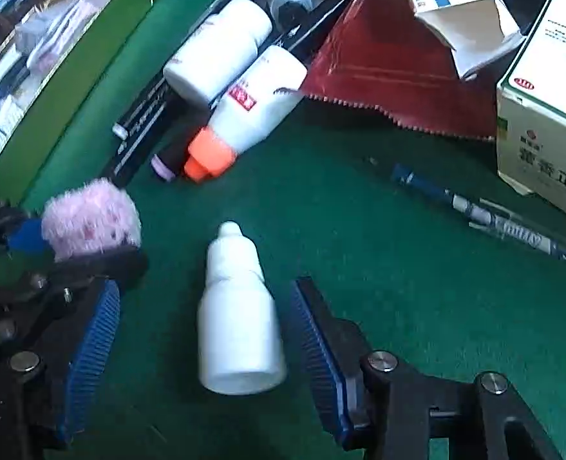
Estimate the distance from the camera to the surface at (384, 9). 14.6 centimetres
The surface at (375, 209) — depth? 14.2 centimetres
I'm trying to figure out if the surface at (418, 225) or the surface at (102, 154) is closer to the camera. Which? The surface at (418, 225)
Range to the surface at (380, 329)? 12.3 centimetres
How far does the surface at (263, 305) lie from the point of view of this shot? 12.5 centimetres
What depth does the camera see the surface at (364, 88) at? 13.9 centimetres
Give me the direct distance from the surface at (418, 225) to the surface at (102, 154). 19.9 centimetres
